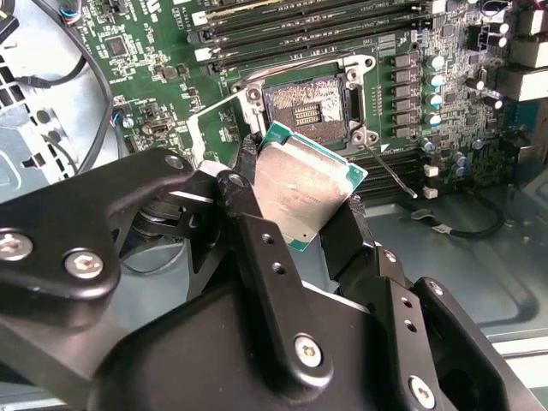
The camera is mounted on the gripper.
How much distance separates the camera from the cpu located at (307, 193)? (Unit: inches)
It's about 5.7 inches away.
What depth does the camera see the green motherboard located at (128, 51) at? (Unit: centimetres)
Maybe 23.1 centimetres.
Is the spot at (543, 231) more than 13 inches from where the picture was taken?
no
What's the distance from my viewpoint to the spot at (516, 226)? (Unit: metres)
Roughly 0.237 metres.
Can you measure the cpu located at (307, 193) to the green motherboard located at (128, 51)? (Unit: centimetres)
My estimate is 17.5 centimetres.
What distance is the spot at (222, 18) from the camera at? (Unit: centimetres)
The spot at (222, 18) sits about 21.7 centimetres away.
